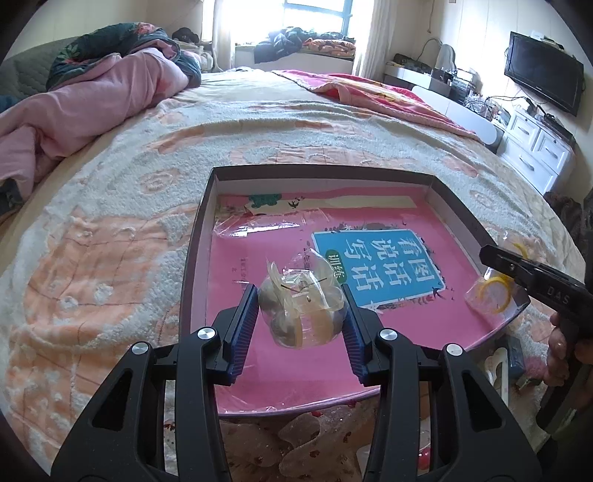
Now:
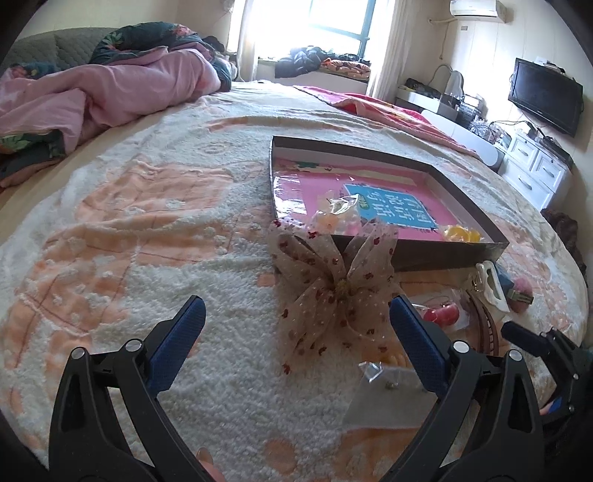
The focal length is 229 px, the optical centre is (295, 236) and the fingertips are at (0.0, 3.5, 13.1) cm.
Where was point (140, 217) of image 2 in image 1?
[68, 325]
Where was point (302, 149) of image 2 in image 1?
[257, 179]
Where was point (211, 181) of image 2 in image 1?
[140, 250]
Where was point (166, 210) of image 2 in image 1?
[94, 305]
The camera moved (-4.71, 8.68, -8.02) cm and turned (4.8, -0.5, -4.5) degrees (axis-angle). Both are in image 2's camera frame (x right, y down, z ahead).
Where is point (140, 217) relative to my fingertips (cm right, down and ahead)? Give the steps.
In image 1: (68, 325)
Lens distortion: too large to triangulate
Estimated depth ≈ 18.1 cm
Right of the camera ≈ -14.8 cm
Down from the camera ≈ -1.8 cm
From the fingertips = (right, down, depth) - fingertips = (-14.8, -1.8, 18.1) - (0.0, 3.5, 13.1) = (-14.8, -5.3, 5.0) cm
Would the fingertips close on that exact spot? no
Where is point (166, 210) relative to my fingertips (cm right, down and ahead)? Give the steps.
In image 1: (94, 305)
Lens distortion: too large to triangulate
Estimated depth ≈ 21.9 cm
Right of the camera ≈ -14.0 cm
Down from the camera ≈ -2.8 cm
From the fingertips = (right, down, depth) - fingertips = (-14.0, -2.8, 21.9) - (0.0, 3.5, 13.1) = (-14.0, -6.3, 8.8) cm
Would the fingertips close on that exact spot? no
